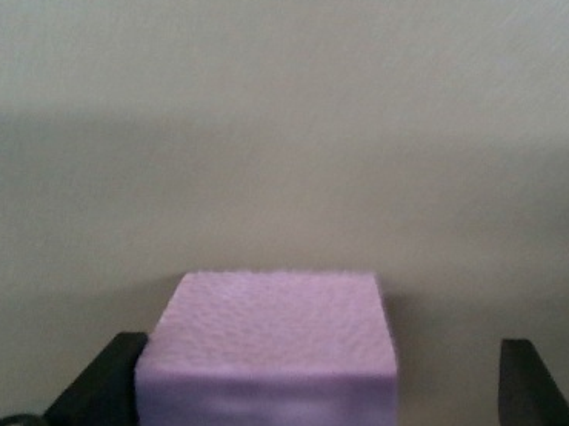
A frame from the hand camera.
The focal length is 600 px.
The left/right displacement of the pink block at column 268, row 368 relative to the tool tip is 0.4 inches to the left.
